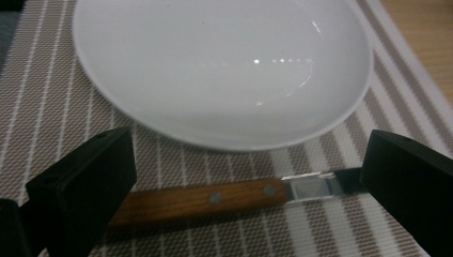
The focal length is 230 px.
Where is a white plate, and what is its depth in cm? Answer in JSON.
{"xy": [214, 69], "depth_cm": 15.5}
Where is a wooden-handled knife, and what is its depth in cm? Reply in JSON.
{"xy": [214, 197], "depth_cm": 10.9}
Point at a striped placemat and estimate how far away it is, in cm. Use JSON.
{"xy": [52, 107], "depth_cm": 13.0}
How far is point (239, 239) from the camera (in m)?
0.112
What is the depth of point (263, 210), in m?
0.120
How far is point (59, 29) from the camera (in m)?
0.157
